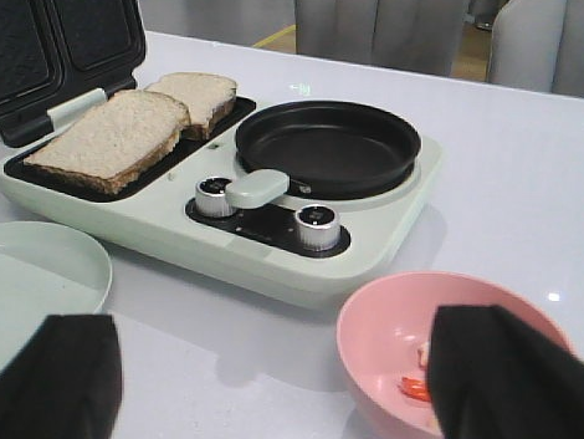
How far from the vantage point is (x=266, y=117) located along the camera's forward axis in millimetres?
584

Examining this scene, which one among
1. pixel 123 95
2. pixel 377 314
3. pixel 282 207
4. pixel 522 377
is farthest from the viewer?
pixel 123 95

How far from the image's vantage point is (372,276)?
1.382 ft

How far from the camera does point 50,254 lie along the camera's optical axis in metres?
0.505

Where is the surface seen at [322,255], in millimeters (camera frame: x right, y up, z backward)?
(21, -25, -425)

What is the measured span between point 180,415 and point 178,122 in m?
0.267

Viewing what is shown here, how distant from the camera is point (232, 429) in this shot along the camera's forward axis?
1.237ft

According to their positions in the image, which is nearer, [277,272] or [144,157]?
[277,272]

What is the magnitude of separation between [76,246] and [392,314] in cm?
26.4

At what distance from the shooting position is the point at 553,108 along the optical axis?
0.802 m

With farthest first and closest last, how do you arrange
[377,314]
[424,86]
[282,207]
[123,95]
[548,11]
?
1. [548,11]
2. [424,86]
3. [123,95]
4. [282,207]
5. [377,314]

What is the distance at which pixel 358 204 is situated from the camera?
48.1cm

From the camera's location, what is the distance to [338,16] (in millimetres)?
1745

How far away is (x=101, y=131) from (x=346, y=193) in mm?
232

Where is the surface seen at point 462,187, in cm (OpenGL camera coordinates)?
(17.2, 3.3, -62.9)

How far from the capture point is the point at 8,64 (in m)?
0.544

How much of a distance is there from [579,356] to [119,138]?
0.397 metres

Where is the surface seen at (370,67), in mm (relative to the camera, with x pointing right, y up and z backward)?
(119, 230, -924)

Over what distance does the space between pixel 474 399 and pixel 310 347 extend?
0.355 m

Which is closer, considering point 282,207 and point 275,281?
point 275,281

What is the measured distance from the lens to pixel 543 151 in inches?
27.62

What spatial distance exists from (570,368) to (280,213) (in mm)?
386
